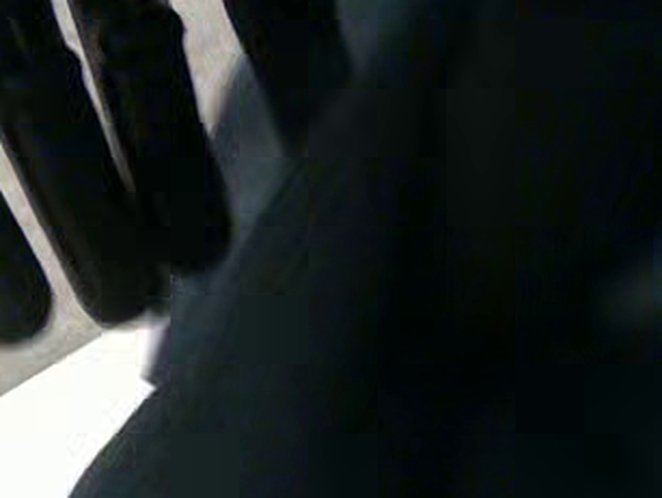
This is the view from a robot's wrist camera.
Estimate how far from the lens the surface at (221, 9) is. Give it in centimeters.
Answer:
68.8
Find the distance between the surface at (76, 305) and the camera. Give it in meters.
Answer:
0.565
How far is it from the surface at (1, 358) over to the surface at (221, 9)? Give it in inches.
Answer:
13.0
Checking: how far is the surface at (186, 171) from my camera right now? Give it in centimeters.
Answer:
14.6
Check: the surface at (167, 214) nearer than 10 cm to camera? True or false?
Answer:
False
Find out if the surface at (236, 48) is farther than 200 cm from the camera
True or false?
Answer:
False
